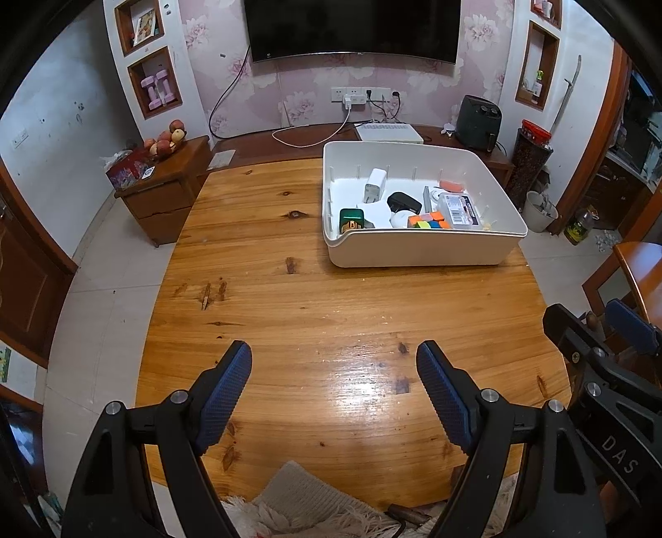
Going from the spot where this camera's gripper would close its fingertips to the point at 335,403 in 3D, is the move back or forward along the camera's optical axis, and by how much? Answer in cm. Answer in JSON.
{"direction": "forward", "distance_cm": 12.0}

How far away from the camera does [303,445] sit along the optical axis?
0.22m

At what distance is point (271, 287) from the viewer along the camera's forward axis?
1.103ft

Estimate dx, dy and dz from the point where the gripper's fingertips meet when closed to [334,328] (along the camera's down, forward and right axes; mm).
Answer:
(28, 171, 5)

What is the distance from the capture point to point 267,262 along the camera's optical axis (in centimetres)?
36.0

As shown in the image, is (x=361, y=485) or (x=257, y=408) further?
(x=257, y=408)

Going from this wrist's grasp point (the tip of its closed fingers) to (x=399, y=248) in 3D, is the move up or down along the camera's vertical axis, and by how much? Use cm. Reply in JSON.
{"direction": "up", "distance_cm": 6.9}

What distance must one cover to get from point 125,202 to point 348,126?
49.03 inches

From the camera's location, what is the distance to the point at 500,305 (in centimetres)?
30.5

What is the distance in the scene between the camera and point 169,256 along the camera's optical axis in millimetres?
1188

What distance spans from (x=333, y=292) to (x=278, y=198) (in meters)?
0.22

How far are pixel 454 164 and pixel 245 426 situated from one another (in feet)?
1.80

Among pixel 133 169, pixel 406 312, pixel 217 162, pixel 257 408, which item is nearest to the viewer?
pixel 257 408

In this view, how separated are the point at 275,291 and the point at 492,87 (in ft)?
5.34

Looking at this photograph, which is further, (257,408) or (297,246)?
(297,246)

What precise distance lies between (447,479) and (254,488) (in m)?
0.21

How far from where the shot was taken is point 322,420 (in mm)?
239

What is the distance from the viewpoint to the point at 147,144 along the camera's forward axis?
2.990ft

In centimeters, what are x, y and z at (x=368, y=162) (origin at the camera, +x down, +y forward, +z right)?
(-21.3, 43.6, 7.0)

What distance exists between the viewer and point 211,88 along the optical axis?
94.6cm

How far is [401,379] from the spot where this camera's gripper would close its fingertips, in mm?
173

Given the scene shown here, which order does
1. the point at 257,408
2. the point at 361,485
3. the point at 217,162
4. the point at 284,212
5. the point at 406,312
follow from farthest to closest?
the point at 217,162, the point at 284,212, the point at 406,312, the point at 257,408, the point at 361,485

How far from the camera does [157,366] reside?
0.881 ft

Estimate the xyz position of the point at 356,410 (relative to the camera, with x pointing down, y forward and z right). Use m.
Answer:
(0.143, 0.245, 0.028)

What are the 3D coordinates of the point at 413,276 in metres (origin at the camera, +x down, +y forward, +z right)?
(-0.001, 0.339, 0.114)

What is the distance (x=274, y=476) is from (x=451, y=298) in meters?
0.31

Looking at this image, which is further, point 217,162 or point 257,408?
point 217,162
